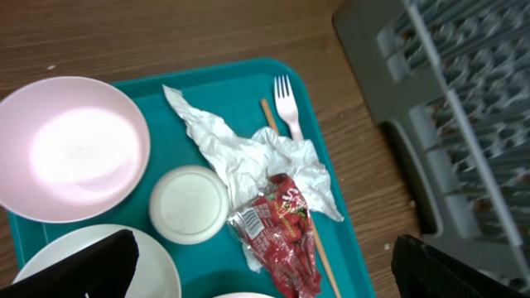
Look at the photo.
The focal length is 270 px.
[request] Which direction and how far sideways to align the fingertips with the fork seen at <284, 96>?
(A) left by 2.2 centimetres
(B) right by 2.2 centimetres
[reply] (B) right by 2.2 centimetres
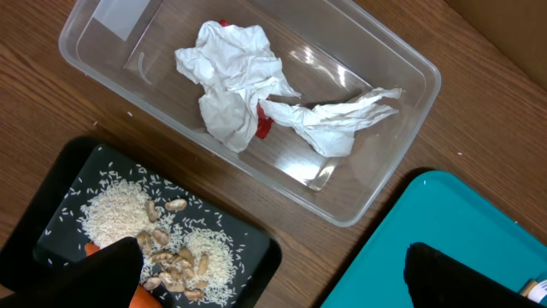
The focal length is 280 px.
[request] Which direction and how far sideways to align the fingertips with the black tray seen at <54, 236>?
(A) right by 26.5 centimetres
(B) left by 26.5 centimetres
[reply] (B) left by 26.5 centimetres
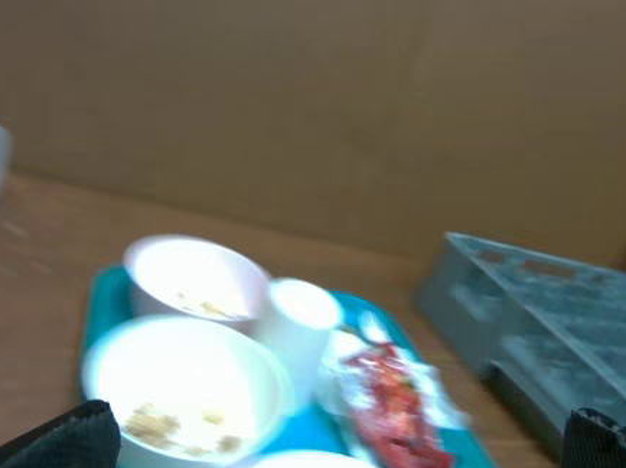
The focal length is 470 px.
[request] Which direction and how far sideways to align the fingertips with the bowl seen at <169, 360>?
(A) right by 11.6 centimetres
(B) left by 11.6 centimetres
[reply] (B) left by 11.6 centimetres
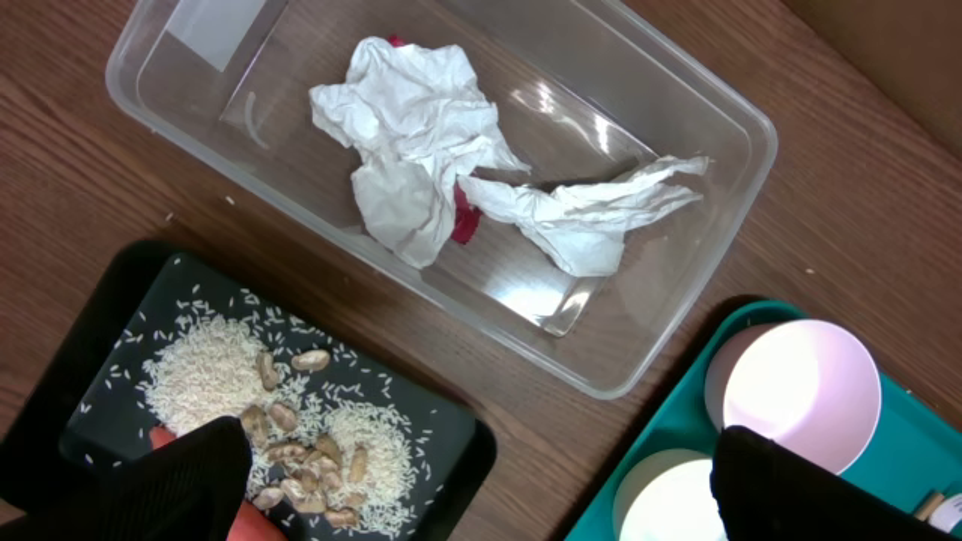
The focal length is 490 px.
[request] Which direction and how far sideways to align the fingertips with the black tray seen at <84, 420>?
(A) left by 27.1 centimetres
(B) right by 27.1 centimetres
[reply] (A) left by 27.1 centimetres
